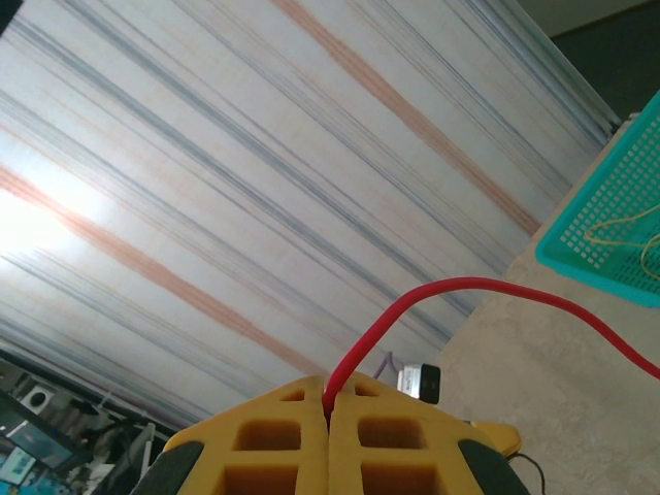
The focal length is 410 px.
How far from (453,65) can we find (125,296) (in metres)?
0.754

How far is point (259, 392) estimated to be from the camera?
84.9 cm

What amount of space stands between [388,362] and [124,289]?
1.818 ft

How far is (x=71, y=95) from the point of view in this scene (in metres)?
0.667

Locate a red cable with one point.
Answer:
(453, 285)

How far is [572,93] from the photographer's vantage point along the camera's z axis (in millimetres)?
797

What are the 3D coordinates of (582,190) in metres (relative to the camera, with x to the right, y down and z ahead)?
(0.383, -0.082, 0.607)

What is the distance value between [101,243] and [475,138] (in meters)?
0.737

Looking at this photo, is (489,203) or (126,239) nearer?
(126,239)

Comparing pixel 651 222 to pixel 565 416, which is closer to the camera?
pixel 565 416

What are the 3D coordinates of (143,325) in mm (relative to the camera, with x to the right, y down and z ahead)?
(-352, 154, 775)

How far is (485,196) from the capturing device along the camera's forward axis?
32.97 inches

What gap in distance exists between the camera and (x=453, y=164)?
0.810 meters

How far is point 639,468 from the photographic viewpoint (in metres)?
0.442

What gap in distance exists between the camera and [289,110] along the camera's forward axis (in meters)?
0.733

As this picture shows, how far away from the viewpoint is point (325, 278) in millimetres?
817

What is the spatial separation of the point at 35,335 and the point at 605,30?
340.0cm

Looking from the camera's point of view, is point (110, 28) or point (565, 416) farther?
point (110, 28)
